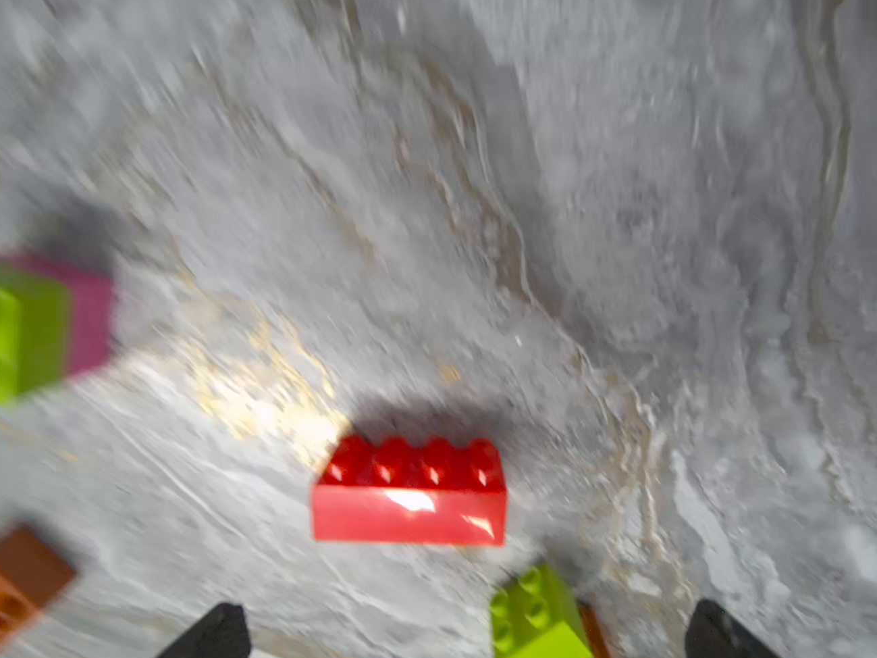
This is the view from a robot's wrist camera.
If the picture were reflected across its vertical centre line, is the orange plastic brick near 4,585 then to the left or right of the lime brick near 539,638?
right

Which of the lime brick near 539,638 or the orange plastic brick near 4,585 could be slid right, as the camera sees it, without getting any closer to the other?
the lime brick

